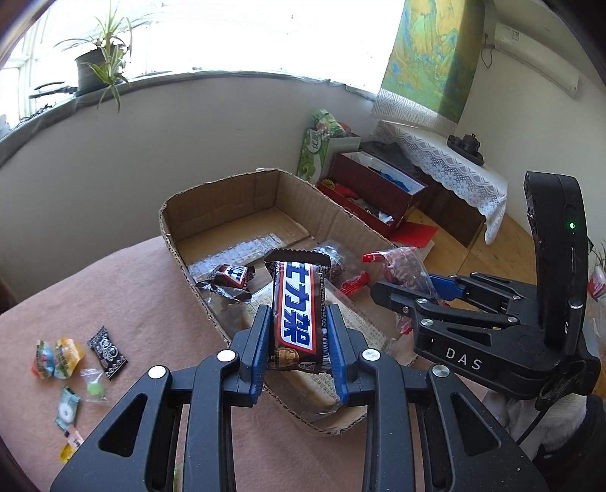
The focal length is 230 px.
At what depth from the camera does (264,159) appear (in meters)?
0.746

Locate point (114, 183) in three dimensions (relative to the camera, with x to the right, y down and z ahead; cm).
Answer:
(-47.8, -17.7, 44.7)

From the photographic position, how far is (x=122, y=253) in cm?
22.6

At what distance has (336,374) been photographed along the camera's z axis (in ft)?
0.259

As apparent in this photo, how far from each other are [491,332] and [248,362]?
0.361ft

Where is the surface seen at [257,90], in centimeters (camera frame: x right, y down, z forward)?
(-11.9, -46.7, 55.3)

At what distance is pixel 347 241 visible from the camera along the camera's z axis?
10.18 inches

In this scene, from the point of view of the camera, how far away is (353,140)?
78.9 cm

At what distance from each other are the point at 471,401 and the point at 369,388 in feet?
0.119

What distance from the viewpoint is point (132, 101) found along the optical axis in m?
0.354

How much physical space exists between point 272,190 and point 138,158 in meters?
0.432

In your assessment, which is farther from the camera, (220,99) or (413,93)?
(413,93)

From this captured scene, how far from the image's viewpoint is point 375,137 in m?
1.016

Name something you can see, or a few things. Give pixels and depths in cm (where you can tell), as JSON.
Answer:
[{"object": "open cardboard box", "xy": [227, 197], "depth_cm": 27.3}, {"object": "pink blanket", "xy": [95, 295]}, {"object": "brown chocolate bar", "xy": [297, 310], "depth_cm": 11.1}]

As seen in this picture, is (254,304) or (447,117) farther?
(447,117)

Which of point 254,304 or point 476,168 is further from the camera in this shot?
point 476,168

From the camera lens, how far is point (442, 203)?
1158mm

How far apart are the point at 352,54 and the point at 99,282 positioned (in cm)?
106.5
